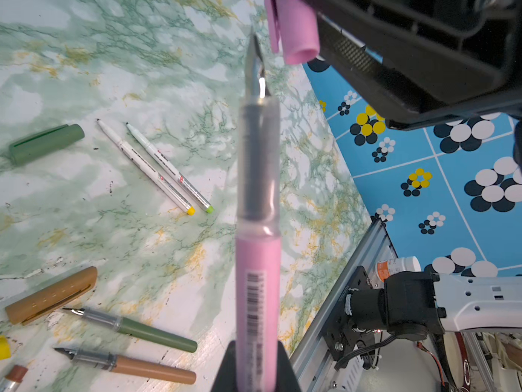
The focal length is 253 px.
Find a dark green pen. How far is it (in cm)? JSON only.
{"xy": [142, 331], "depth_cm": 22.4}
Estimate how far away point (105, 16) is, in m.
0.29
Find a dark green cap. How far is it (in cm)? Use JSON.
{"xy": [46, 142], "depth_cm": 21.3}
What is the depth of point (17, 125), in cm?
21.1
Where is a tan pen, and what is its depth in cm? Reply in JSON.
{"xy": [135, 366], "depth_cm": 21.2}
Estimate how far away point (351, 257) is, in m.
0.53
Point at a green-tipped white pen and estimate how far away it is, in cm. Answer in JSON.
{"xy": [169, 168], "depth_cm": 28.8}
